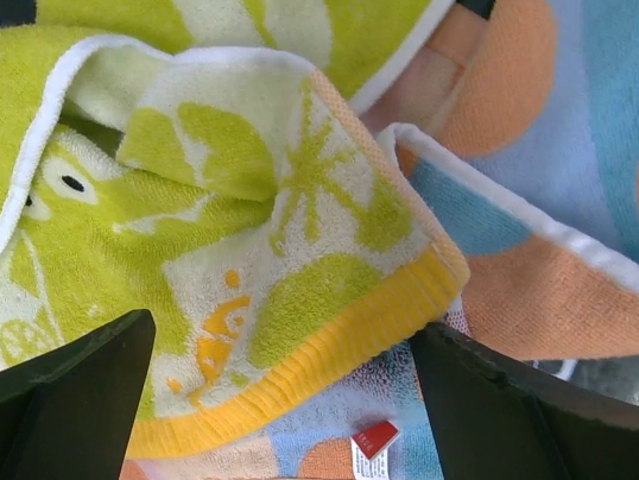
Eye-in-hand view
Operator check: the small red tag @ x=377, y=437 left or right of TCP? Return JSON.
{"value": "right"}
